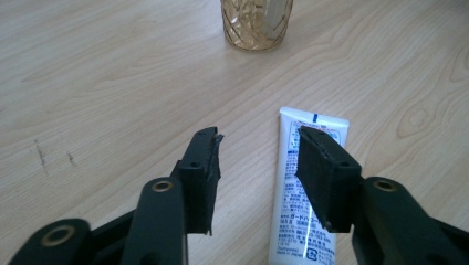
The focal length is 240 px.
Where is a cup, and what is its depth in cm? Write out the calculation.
Pixel: (254, 24)
Edge pixels: (223, 25), (287, 25)
Apparent size = 287 - 223 = 64 px
Physical size ≈ 6.7 cm
Distance = focal length × physical size / apparent size = 240 × 6.7 / 64 = 25.1 cm
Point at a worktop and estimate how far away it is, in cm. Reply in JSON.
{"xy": [112, 83], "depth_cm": 24.8}
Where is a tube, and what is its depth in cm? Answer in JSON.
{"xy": [301, 215], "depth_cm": 15.1}
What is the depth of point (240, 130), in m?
0.220
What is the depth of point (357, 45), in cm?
26.9
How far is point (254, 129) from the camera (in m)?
0.220
